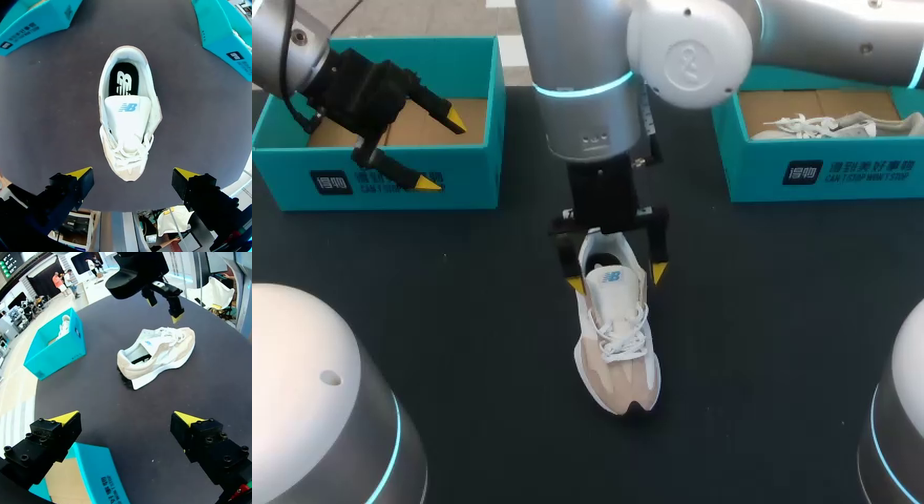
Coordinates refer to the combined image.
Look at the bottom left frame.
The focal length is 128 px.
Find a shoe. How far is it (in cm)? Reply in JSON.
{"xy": [158, 354], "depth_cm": 32.8}
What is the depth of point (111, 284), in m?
0.184
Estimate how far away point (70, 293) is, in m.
5.437
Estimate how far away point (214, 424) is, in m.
0.063
